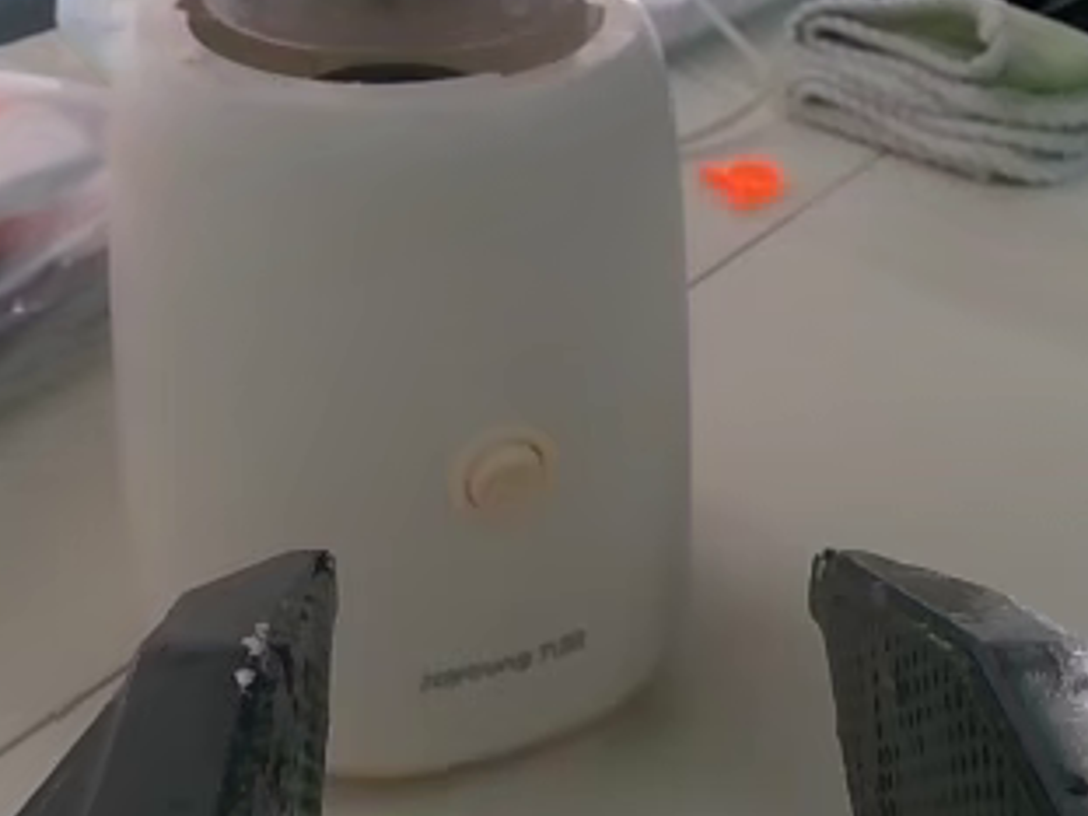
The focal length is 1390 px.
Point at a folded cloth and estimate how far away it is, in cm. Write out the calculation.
Location: (974, 82)
Opposite edges: (952, 174), (1006, 0)
Span in the image = √((1006 - 952)² + (174 - 0)²) = 182 px
Physical span ≈ 7.5 cm
Depth = focal length · physical span / span in the image = 1390 · 7.5 / 182 = 57.3 cm
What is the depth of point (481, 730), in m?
0.300
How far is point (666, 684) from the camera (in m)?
0.335
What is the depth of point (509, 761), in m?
0.316
